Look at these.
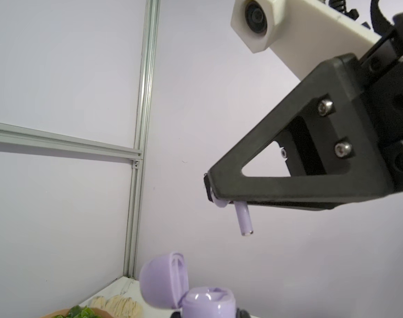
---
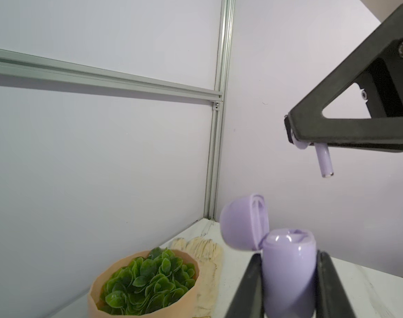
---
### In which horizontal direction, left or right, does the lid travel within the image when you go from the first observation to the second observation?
Right.

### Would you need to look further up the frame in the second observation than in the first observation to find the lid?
Yes.

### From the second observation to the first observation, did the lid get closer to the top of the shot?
No.

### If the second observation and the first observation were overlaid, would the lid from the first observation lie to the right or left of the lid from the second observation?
Left.

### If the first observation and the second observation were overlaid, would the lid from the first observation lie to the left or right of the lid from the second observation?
Left.

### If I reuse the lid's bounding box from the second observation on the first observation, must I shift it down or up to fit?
Down.

